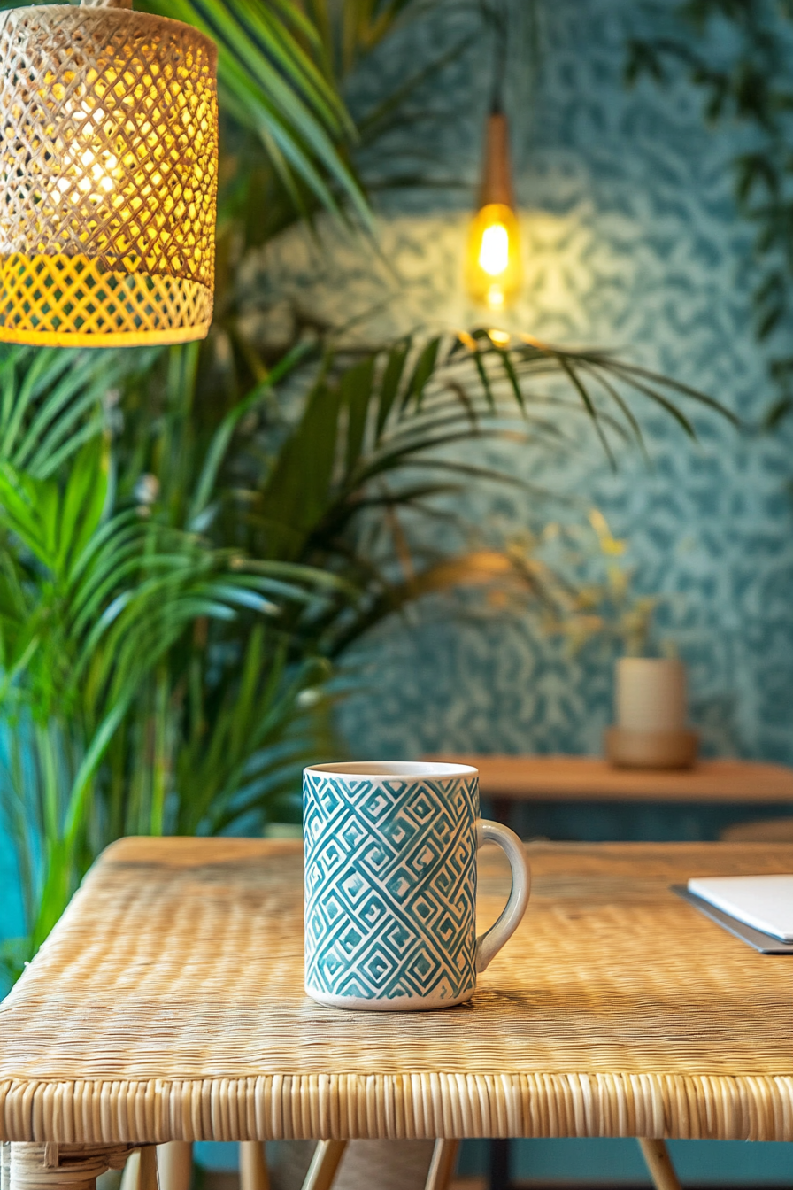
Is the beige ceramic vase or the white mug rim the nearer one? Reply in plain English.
It's the white mug rim.
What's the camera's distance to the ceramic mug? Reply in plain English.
Somewhere near 0.84 m.
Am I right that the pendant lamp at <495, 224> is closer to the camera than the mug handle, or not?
no
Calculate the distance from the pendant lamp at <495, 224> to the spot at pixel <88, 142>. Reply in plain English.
roughly 1.30 m
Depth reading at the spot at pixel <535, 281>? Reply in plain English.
That's 2.44 m.
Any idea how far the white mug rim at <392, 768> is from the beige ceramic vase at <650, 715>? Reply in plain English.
Around 1.27 m.
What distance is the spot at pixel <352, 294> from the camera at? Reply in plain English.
Around 2.42 m.
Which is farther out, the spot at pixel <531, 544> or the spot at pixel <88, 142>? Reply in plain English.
Looks like the spot at pixel <531, 544>.
